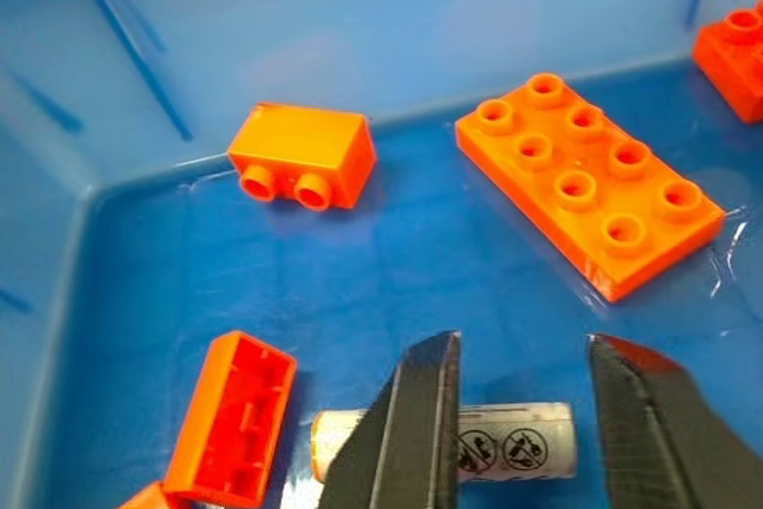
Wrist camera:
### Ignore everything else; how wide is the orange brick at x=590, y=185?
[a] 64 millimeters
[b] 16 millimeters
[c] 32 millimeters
c

